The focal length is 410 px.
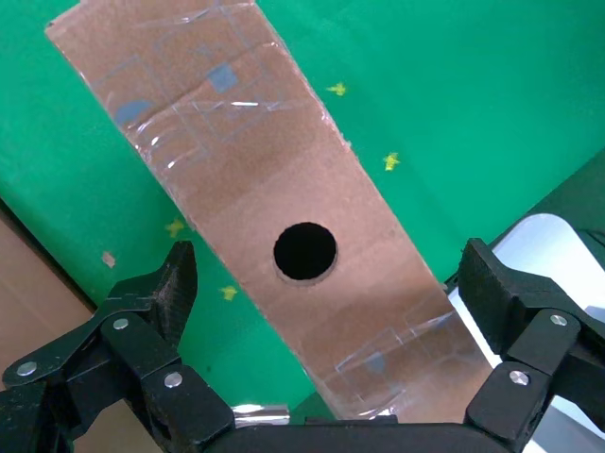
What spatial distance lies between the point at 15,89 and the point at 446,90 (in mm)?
363

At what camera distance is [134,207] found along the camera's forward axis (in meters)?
0.337

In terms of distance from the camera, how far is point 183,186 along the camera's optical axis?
12.8 cm

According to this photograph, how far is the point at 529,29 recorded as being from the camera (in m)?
0.405

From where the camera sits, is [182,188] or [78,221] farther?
[78,221]

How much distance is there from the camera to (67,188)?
32.2 centimetres

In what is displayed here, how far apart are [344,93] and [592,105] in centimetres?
28.1

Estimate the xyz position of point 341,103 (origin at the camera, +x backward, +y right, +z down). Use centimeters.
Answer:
(-37.0, 3.5, -11.1)

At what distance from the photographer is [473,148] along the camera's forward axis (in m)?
0.410

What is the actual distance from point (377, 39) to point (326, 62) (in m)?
0.052

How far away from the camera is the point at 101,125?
322mm

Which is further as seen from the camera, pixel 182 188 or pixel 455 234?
pixel 455 234

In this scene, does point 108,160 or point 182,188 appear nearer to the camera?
point 182,188

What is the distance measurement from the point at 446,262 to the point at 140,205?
0.299 meters

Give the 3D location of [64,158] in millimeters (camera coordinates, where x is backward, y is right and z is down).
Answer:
(-319, -186, -54)

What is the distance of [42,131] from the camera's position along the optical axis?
312 mm

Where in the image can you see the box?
(219,124)

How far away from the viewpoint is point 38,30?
30.2cm
